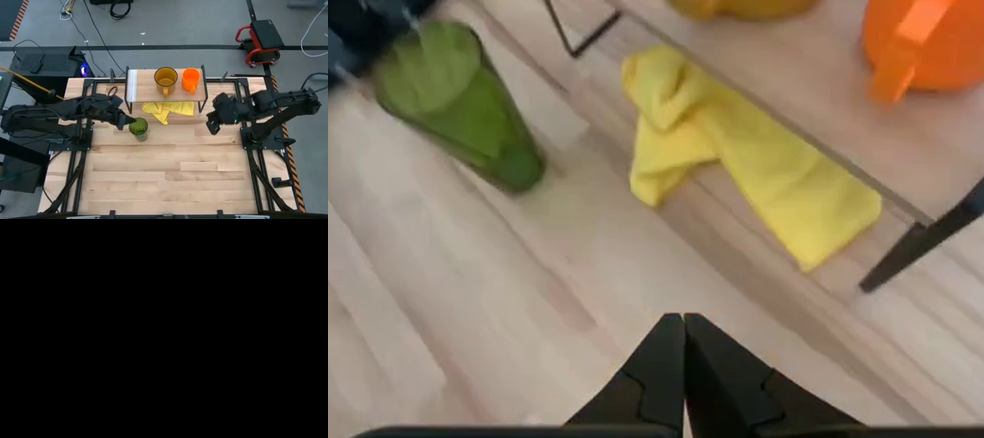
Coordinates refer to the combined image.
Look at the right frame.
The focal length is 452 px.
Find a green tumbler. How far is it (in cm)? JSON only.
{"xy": [462, 103], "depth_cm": 33.3}
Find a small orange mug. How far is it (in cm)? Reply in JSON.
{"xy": [947, 43], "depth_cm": 21.9}
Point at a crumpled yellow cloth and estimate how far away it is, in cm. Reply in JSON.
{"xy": [739, 145], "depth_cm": 43.2}
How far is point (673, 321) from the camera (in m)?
0.10
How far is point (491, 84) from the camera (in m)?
0.35
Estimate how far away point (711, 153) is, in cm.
42.9
